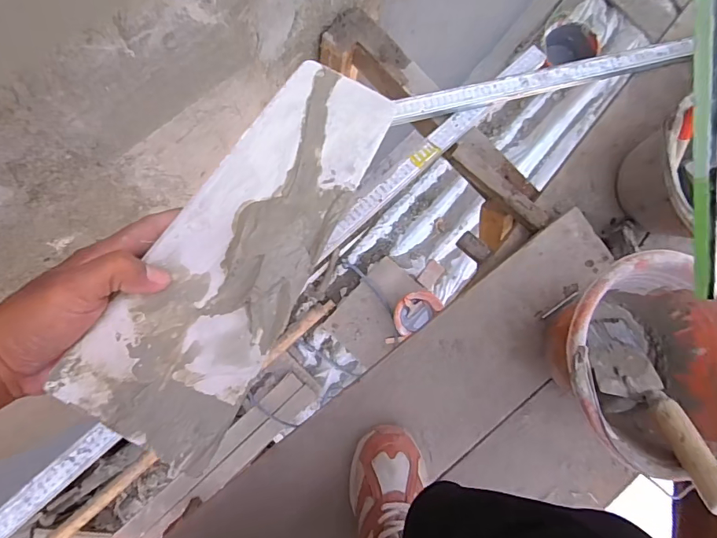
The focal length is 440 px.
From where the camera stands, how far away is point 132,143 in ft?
2.020

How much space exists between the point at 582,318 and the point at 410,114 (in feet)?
1.407

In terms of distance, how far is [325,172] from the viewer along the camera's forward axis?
0.326 m

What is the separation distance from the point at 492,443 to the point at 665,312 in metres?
0.312

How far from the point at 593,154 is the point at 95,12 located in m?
0.758

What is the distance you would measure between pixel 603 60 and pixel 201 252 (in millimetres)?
830

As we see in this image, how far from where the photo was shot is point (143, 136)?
62.0 cm

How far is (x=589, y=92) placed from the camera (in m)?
2.333

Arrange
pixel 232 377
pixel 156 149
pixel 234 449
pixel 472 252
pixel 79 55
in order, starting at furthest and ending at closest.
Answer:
1. pixel 234 449
2. pixel 472 252
3. pixel 156 149
4. pixel 79 55
5. pixel 232 377

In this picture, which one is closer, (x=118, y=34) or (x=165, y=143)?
(x=118, y=34)

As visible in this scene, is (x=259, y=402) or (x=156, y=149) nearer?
(x=156, y=149)

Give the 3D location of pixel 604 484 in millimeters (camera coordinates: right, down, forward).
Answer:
(366, 319, 648)

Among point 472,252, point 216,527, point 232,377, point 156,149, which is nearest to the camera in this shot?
point 232,377

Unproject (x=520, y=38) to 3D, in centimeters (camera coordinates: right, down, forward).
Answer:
(90.2, -128.9, 243.8)

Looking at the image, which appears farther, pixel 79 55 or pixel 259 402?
pixel 259 402

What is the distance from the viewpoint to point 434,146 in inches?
29.03

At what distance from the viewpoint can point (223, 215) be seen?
1.015 feet

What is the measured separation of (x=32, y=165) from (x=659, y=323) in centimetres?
85.5

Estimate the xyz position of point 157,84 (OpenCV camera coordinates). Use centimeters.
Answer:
(-25.6, -23.5, 55.7)

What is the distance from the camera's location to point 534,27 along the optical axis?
7.987ft

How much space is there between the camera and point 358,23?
767 millimetres

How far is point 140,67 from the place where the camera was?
512mm

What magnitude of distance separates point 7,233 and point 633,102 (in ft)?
3.262
